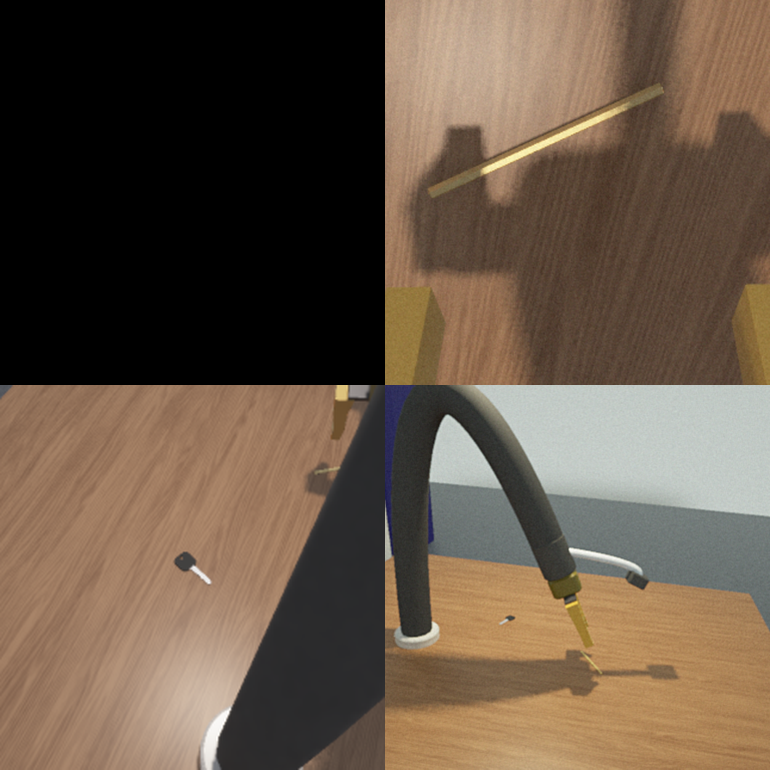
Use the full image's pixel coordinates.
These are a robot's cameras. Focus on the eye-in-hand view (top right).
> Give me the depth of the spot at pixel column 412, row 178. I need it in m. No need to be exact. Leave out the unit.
0.19
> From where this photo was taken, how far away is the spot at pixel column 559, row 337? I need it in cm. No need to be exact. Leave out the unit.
23
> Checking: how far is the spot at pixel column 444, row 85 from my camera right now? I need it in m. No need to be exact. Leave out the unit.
0.18
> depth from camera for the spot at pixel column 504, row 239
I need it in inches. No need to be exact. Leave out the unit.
8
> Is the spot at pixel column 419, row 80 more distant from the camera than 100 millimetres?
Yes
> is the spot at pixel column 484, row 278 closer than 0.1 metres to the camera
No
